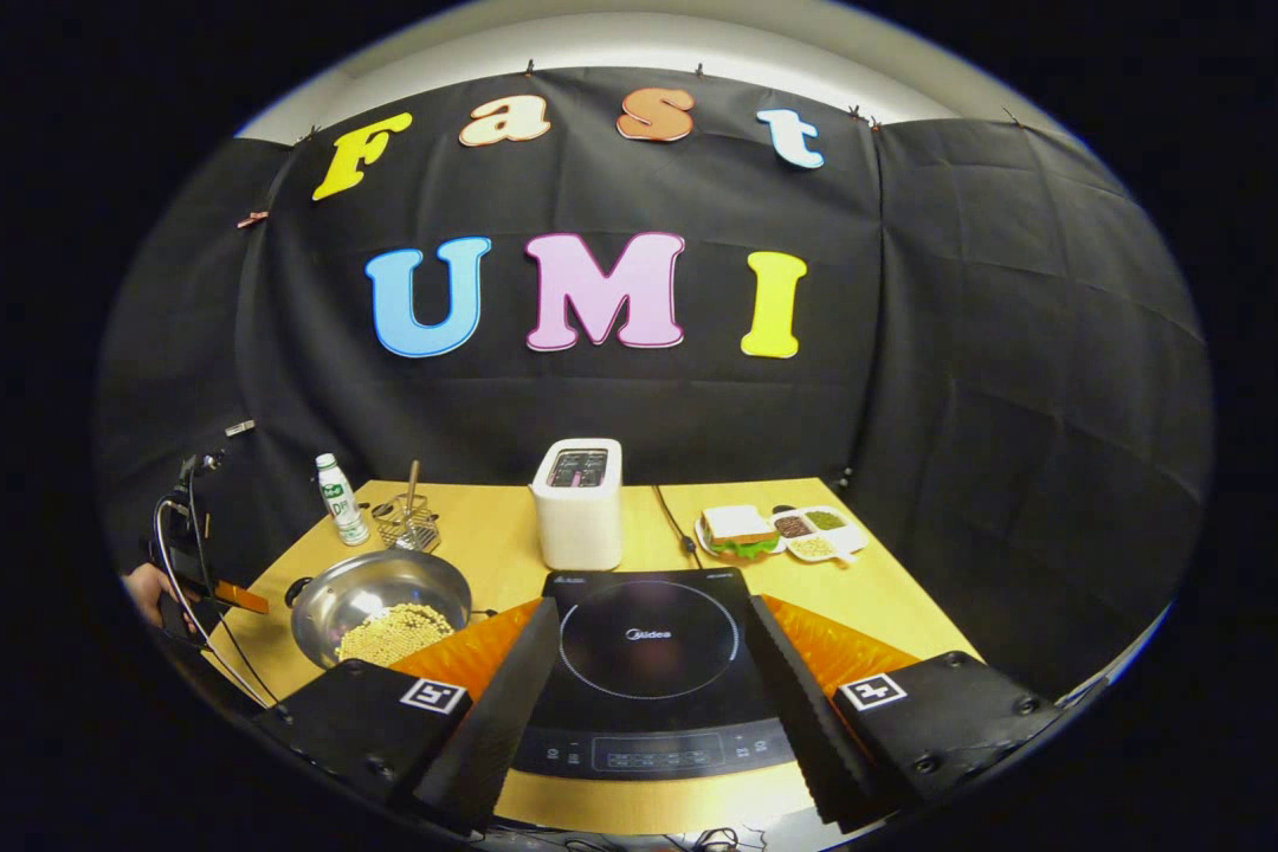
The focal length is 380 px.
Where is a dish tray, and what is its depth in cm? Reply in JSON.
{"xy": [821, 533], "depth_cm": 62.6}
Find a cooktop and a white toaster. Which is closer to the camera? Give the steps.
Cooktop: pixel (650, 645), depth ~ 37.5 cm
White toaster: pixel (579, 502), depth ~ 52.3 cm
Comparison: 37.5 < 52.3
Answer: cooktop
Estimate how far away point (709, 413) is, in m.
1.001
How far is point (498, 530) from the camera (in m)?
0.687
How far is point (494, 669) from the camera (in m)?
0.086
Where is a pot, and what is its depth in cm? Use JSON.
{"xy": [378, 598], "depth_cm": 40.9}
